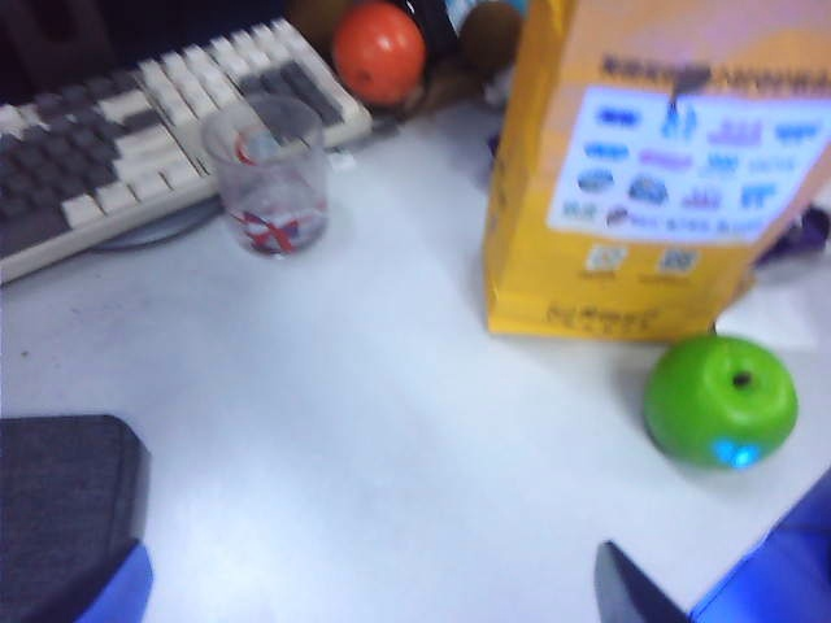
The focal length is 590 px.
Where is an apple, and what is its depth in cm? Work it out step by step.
Position in the image: (719, 405)
Edges: (714, 464), (728, 337)
Size in pixels = sqrt((728 - 714)^2 + (464 - 337)^2) = 128 px
Real size ≈ 7.2 cm
Distance = focal length * real size / size in pixels = 590 * 7.2 / 128 = 33.2 cm
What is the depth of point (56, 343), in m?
0.393
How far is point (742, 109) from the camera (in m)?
0.252
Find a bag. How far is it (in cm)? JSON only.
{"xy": [668, 130], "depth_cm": 26.2}
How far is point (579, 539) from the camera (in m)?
0.335
